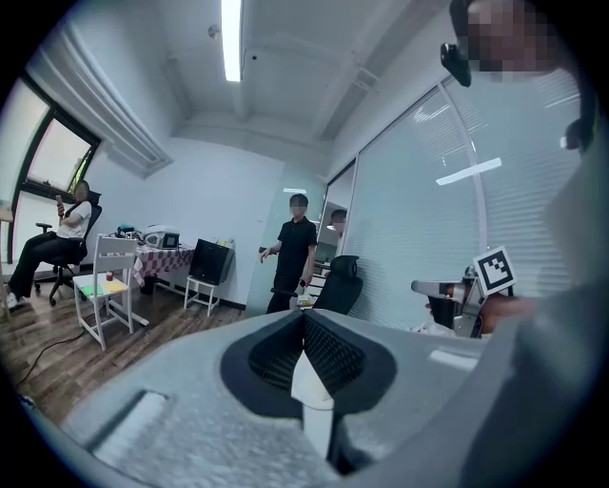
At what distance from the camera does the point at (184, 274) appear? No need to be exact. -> about 180 cm
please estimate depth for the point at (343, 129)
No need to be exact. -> about 228 cm
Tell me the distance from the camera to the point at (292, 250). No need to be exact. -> about 154 cm
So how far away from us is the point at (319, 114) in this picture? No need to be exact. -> about 206 cm
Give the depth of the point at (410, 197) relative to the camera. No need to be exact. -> about 74 cm
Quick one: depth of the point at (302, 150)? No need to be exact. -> about 251 cm
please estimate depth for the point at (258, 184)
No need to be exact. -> about 220 cm
